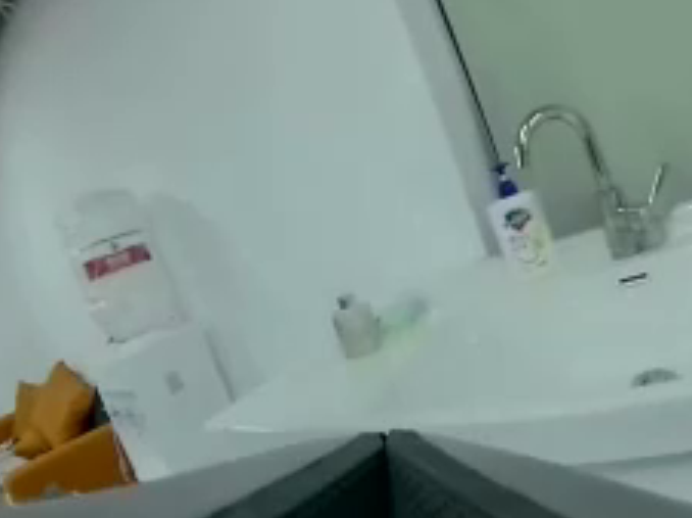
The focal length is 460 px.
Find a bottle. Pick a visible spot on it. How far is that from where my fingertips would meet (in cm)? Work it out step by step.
Where the fingertips would meet: at (355, 424), depth ≈ 10.7 cm
Bottle: at (522, 231), depth ≈ 74.0 cm
Ahead = object depth - fingertip depth = 74.0 - 10.7 = 63.3 cm
Right of the fingertips ≈ 23.3 cm
Down from the fingertips ≈ -1.3 cm
Straight-line distance = √(ahead² + right² + down²) = √(63.3² + 23.3² + (-1.3)²) = 67.5 cm
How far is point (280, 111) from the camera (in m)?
1.089
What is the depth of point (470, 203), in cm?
87.1
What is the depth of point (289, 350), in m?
1.225
